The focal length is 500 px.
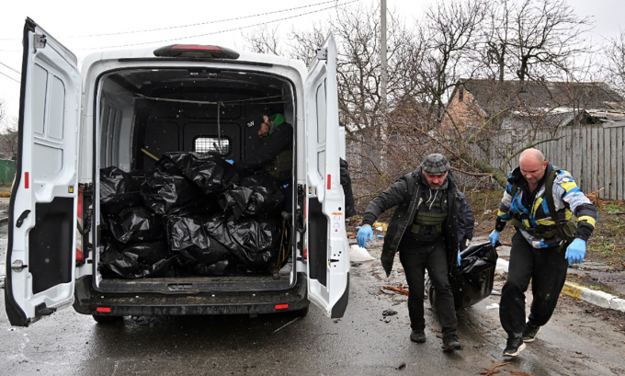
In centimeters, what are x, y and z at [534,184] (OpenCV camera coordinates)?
(177, -3, 400)

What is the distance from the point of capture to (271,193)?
193 inches

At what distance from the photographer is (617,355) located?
395 cm

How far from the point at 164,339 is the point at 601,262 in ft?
18.9

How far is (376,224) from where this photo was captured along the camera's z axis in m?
11.0

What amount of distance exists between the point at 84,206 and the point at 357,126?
1155cm

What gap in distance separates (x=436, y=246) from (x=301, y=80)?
1.80 meters

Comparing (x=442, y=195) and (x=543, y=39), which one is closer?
(x=442, y=195)

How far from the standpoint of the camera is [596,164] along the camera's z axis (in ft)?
37.3

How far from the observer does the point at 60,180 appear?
3594 mm

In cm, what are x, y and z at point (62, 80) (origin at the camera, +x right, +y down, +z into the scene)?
(-183, -78, 366)

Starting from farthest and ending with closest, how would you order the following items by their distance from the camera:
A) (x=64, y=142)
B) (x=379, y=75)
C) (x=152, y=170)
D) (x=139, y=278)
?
1. (x=379, y=75)
2. (x=152, y=170)
3. (x=139, y=278)
4. (x=64, y=142)

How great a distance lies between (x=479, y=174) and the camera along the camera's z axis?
1074 centimetres

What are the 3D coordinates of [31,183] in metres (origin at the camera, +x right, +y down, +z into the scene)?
(-1.82, -0.03, 3.26)

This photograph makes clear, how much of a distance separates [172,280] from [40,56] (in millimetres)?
1939

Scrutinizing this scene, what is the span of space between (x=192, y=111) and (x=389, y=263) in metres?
3.40

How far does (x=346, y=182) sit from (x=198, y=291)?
7.12 ft

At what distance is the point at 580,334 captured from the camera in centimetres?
447

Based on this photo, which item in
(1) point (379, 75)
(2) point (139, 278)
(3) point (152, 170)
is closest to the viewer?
(2) point (139, 278)

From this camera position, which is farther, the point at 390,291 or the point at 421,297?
the point at 390,291

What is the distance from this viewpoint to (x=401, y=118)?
11.1 metres

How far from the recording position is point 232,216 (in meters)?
4.84
